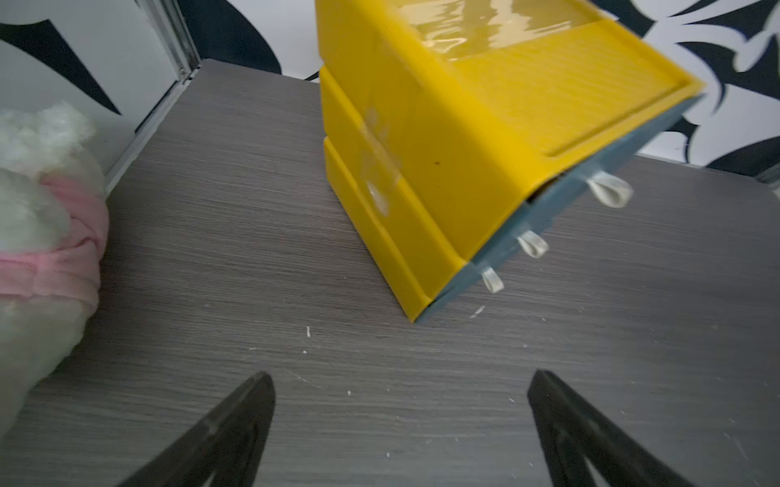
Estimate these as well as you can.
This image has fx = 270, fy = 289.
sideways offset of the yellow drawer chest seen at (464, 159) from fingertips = right by 3 centimeters
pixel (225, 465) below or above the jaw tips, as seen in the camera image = below
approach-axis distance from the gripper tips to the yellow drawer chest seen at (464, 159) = 7 centimeters
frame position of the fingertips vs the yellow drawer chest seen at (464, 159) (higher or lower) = lower
